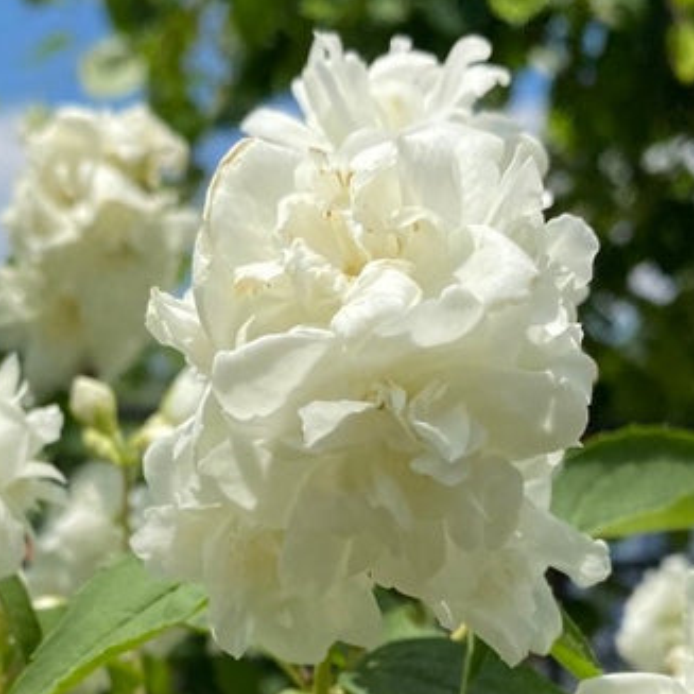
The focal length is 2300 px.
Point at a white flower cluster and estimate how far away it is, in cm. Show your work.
Position in the image: (378, 366)
Edges: (351, 637), (406, 45)
Size in the image = sqrt((406 - 351)^2 + (637 - 45)^2) = 595 px
Real size ≈ 7.6 cm
Depth = focal length * real size / size in the image = 2300 * 7.6 / 595 = 29.4 cm
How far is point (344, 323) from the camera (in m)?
0.283
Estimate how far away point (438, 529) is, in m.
0.292
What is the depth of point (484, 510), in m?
0.290
